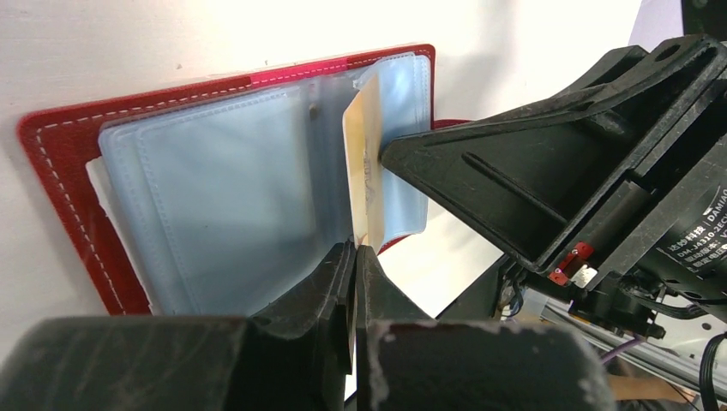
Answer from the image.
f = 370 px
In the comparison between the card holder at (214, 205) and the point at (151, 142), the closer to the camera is the point at (151, 142).
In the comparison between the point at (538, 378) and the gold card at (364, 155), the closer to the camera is the point at (538, 378).
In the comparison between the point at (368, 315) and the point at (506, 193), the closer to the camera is the point at (368, 315).
